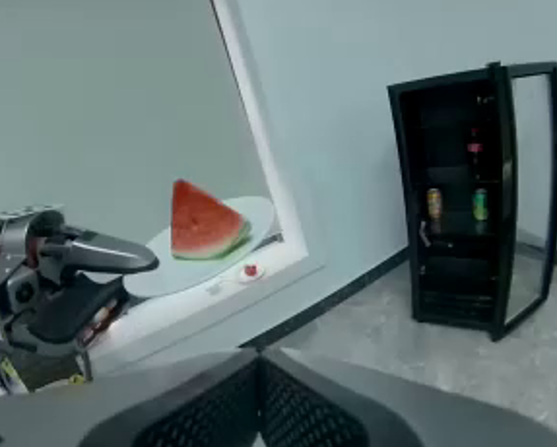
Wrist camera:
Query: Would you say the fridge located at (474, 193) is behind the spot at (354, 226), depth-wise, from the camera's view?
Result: No
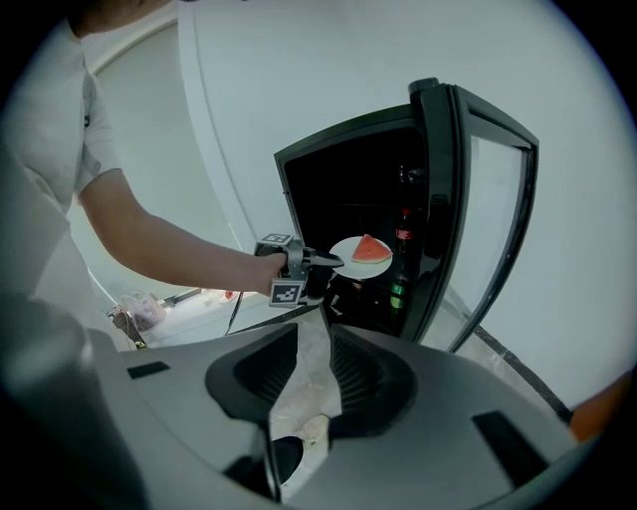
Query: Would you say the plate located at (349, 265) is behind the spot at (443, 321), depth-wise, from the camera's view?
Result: No
